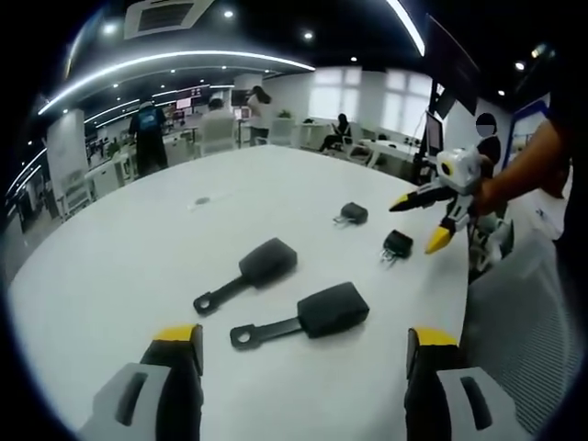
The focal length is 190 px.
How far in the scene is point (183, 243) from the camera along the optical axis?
32.2 centimetres

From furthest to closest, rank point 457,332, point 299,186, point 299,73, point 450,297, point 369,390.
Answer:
point 299,73 > point 299,186 > point 450,297 > point 457,332 > point 369,390

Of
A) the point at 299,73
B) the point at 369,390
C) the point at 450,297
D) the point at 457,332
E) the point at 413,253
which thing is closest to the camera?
the point at 369,390

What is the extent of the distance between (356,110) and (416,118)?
4.942 feet

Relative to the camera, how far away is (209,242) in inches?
12.99

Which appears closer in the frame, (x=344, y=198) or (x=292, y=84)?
(x=344, y=198)

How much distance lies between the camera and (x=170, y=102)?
3.432m

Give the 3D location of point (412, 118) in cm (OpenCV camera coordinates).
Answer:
(236.9, -255.5, 315.0)

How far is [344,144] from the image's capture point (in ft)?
11.137

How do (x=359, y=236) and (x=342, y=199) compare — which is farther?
(x=342, y=199)

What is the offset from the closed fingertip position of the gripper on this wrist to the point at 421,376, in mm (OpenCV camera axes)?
(47, 0, -61)

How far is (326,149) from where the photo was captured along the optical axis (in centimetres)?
366.9

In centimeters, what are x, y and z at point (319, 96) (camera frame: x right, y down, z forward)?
(45.7, -378.6, 425.9)

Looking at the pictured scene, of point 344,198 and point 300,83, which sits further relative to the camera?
point 300,83

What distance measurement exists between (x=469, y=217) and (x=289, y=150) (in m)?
1.048

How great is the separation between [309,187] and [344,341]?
1.505ft

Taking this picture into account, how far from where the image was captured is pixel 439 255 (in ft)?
1.088

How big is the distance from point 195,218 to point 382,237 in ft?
1.348

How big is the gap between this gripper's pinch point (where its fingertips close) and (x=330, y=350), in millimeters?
101

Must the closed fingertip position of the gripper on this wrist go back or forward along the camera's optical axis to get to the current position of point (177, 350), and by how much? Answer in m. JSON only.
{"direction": "back", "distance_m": 0.049}

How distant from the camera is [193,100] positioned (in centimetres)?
376.8

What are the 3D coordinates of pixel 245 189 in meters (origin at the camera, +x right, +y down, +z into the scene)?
(-0.165, -0.139, 0.542)

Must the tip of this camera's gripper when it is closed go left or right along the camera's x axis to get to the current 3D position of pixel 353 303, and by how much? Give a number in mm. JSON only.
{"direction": "right", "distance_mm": 54}

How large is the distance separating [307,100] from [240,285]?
5771 mm

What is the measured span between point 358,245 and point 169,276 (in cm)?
33.0

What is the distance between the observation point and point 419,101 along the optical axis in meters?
2.847

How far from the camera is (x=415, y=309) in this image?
0.230 meters
